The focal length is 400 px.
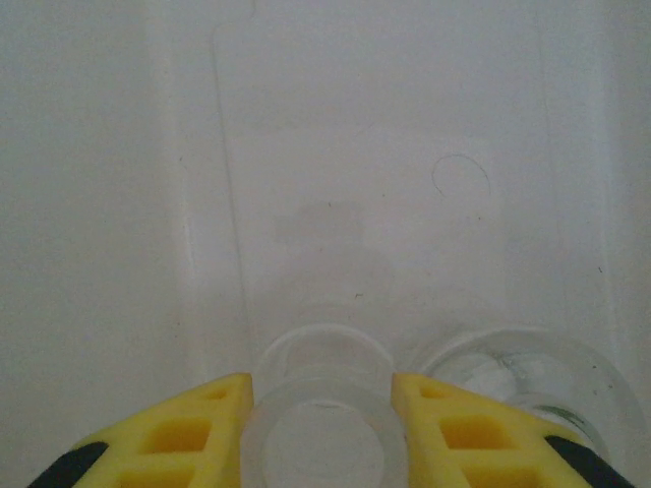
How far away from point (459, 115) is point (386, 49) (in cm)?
4.1

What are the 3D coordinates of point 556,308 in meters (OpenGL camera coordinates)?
(0.101, -0.027, -0.169)

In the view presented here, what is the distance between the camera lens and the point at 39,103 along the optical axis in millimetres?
171

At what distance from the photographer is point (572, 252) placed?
0.551 ft

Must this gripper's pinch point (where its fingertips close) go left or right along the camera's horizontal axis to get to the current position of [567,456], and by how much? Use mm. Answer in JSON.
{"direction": "right", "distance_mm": 35}

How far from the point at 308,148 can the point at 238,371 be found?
0.100 meters

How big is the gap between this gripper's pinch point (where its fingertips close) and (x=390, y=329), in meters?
0.083

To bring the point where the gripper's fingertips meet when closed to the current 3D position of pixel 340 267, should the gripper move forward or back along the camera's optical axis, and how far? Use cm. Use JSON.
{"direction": "forward", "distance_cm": 7.7}

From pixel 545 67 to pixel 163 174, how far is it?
6.56 inches

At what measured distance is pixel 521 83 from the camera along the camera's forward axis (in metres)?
0.165

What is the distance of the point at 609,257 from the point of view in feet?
0.551

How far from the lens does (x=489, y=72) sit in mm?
165

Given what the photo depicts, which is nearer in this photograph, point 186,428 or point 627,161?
point 186,428

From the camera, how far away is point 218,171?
16.8cm

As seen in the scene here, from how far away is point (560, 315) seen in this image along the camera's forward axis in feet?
0.555

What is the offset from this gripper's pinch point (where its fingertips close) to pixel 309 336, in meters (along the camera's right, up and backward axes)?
(-0.005, -0.003, -0.077)

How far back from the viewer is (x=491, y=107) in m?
0.166

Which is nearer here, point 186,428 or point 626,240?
point 186,428

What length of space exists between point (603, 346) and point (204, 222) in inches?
7.03

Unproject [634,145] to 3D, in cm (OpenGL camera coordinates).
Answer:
(13.2, 4.2, -16.6)

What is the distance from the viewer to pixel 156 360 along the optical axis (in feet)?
0.568

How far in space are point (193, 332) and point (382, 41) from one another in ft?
0.481

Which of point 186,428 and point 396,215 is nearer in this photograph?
point 186,428

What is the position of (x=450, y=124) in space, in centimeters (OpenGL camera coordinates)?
(5.5, 5.1, -16.7)

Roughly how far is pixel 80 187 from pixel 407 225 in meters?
0.141
